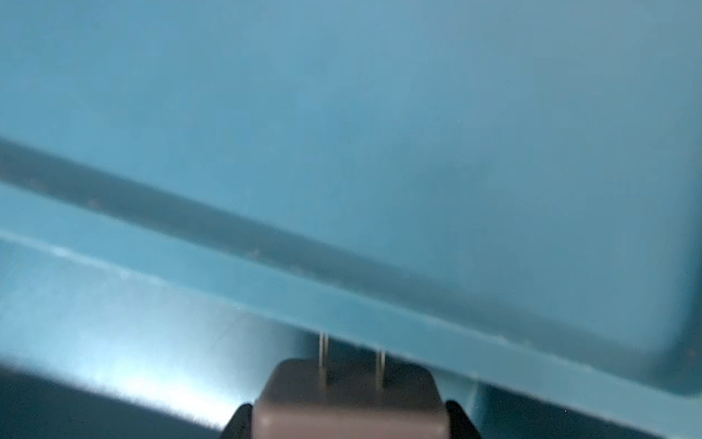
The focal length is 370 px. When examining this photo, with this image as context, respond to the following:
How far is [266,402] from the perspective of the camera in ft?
0.241

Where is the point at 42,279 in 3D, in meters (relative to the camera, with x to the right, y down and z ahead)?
(-0.095, 0.017, 0.113)

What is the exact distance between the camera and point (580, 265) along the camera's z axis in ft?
0.197

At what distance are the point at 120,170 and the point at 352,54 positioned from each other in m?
0.037

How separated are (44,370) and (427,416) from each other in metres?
0.117

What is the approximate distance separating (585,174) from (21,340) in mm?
154

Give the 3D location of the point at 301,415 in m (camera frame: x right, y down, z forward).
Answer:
(-0.010, 0.035, 0.072)

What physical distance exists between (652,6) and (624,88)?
14 millimetres

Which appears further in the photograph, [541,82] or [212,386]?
[212,386]

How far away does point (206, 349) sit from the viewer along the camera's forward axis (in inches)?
4.67

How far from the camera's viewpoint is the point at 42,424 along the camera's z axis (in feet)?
0.373

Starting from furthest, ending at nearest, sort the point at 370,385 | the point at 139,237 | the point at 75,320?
the point at 75,320 > the point at 370,385 > the point at 139,237

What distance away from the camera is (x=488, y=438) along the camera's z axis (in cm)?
12.2

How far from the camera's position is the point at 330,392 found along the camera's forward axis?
3.11 inches

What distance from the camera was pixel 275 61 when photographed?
0.055 meters

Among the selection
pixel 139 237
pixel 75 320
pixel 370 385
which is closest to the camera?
pixel 139 237

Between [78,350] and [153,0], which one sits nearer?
[153,0]

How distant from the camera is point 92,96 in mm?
52

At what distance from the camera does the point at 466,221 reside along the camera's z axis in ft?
0.191

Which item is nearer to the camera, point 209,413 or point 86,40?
point 86,40

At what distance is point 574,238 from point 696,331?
2.5cm

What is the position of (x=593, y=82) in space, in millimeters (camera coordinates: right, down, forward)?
(40, -21, 61)

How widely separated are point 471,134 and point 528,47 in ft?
0.056
